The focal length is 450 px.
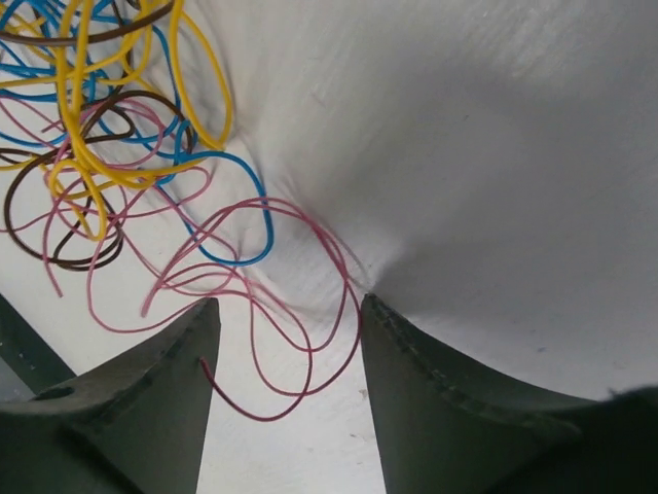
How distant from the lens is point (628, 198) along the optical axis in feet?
0.340

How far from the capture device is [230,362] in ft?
0.699

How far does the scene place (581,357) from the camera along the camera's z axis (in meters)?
0.127

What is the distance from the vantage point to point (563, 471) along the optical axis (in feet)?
0.153

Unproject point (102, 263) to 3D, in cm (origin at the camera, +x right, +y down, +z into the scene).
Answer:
(-12.1, 0.9, 22.4)

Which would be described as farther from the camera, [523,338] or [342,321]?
[342,321]

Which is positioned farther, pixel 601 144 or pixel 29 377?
pixel 29 377

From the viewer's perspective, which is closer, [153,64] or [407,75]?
[407,75]

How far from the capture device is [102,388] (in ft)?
0.231

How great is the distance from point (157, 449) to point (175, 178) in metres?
0.116

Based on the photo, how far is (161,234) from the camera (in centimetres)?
19.1

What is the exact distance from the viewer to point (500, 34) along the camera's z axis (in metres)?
0.100

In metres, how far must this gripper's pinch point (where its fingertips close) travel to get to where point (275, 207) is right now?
0.033

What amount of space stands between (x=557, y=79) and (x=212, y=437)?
255mm

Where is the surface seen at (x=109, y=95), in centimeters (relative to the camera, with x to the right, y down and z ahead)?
(-8.2, -5.6, 15.6)

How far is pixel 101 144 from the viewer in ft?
0.596

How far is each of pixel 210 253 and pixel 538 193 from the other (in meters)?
0.124

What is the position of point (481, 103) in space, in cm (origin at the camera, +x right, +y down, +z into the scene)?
(3.6, -3.4, 10.8)

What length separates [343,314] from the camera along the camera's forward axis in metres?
0.162

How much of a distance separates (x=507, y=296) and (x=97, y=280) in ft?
0.695

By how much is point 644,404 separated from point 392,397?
0.247ft

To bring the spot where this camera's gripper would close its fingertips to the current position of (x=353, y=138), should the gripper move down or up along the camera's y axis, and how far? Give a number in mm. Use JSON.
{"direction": "up", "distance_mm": 49}

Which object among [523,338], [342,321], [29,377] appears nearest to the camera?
[523,338]

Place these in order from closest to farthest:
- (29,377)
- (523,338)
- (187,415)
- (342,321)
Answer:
1. (187,415)
2. (523,338)
3. (342,321)
4. (29,377)

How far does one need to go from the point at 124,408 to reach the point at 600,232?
0.357 feet

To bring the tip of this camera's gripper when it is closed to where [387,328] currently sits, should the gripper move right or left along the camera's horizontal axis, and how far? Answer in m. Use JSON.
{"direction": "right", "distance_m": 0.029}

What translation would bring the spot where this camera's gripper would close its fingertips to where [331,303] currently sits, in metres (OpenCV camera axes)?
(0.015, 0.002, 0.014)
